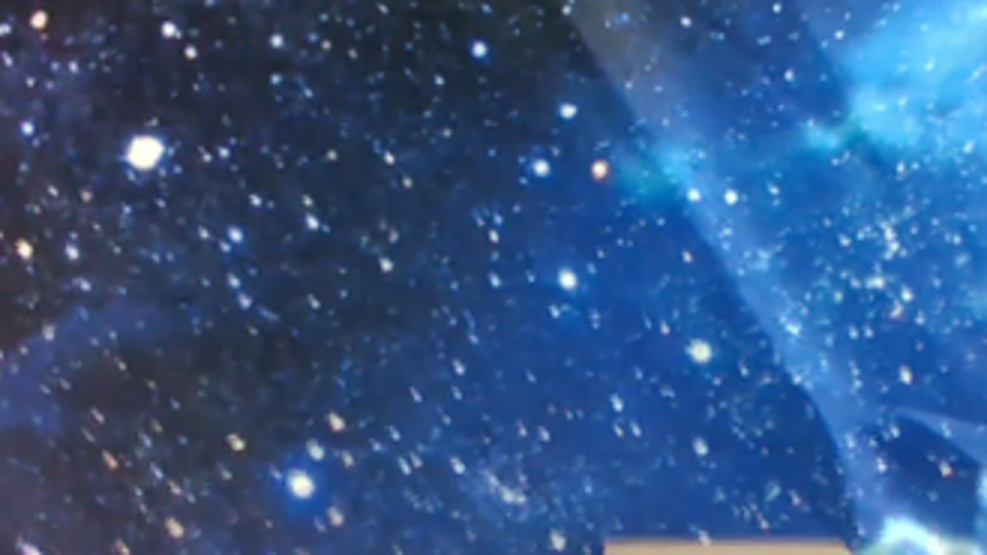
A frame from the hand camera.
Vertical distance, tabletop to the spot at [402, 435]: 0.0 centimeters
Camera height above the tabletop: 33.6 centimeters
